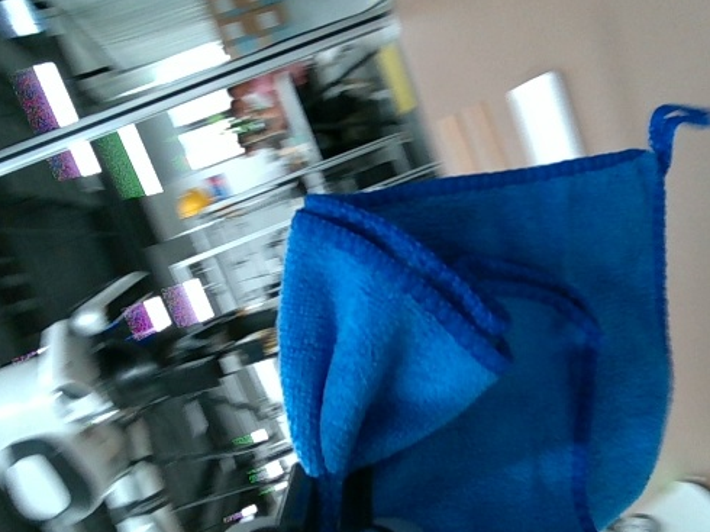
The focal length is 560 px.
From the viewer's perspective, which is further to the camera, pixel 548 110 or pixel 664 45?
pixel 548 110

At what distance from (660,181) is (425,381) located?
9.9cm

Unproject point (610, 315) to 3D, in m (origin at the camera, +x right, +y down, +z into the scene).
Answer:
(0.081, 0.016, 0.175)

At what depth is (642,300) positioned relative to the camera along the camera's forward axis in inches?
6.93

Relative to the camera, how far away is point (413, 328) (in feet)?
0.454

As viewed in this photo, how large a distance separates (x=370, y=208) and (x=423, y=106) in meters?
1.163

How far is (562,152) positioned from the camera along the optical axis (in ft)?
2.467

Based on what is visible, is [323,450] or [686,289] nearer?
[323,450]

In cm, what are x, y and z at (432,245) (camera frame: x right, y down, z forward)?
(2.2, -0.6, 16.1)

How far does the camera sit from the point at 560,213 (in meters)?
0.165

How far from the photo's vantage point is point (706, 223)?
55.7 centimetres

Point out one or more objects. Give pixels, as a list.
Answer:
- towel [510, 374]

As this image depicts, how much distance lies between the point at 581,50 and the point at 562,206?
1.897ft

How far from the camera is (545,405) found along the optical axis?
16.9cm

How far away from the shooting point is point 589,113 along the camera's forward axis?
0.682 m

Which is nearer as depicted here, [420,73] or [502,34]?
[502,34]

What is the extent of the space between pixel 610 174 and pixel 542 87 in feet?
2.099

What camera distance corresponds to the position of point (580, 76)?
0.673 m
